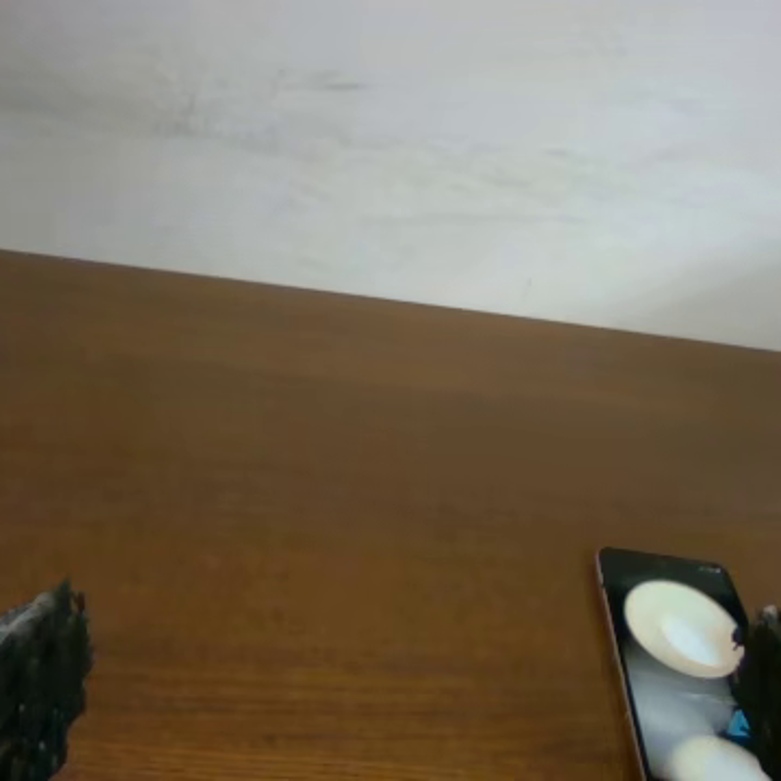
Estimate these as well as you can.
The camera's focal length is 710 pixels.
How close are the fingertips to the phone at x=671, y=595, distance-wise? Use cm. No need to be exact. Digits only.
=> 28
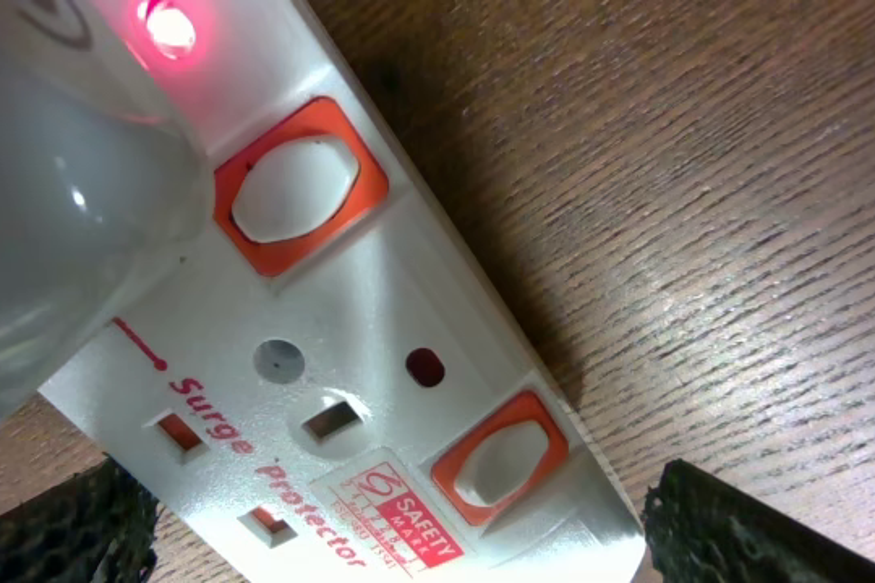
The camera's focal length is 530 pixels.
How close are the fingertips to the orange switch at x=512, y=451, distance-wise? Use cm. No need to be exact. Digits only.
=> 2
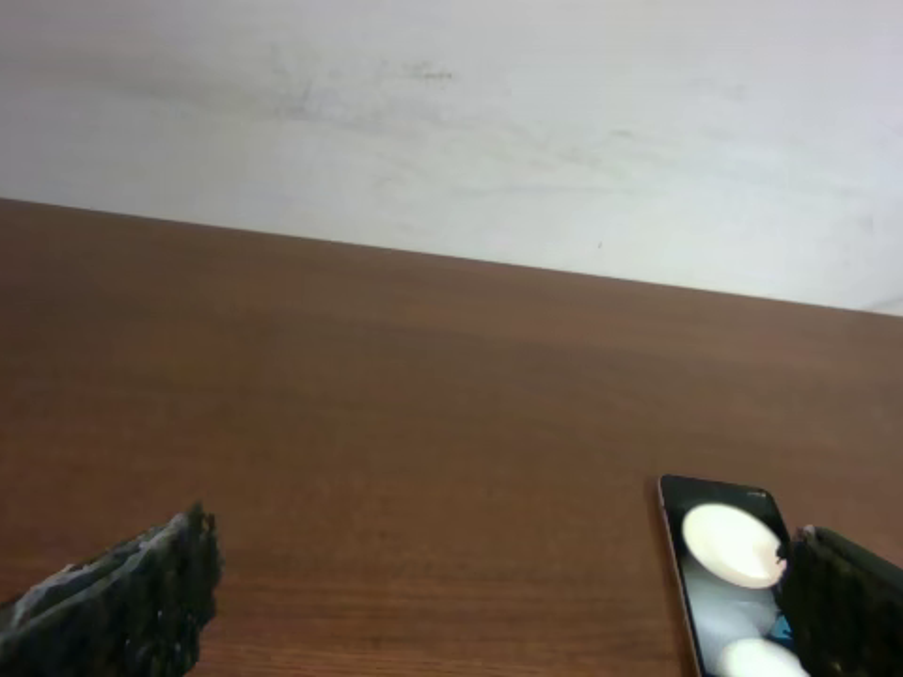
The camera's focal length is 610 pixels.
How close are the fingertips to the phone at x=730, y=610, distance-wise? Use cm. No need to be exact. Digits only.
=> 25
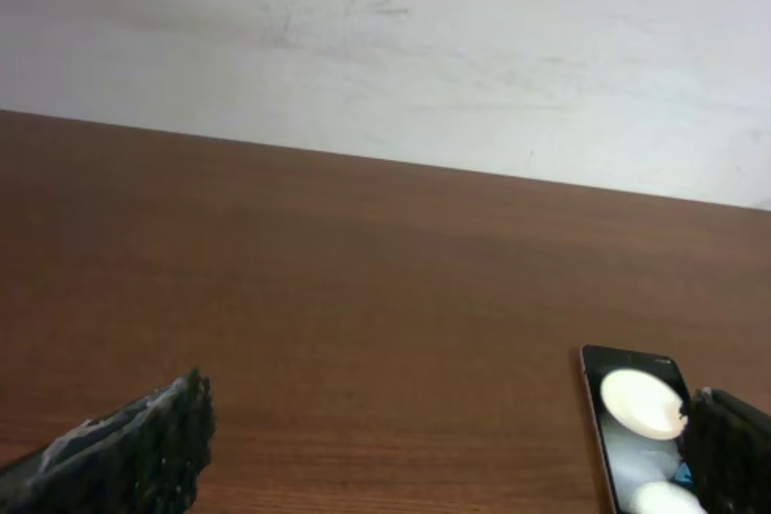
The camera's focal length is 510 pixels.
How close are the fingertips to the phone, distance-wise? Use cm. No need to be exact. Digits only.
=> 24
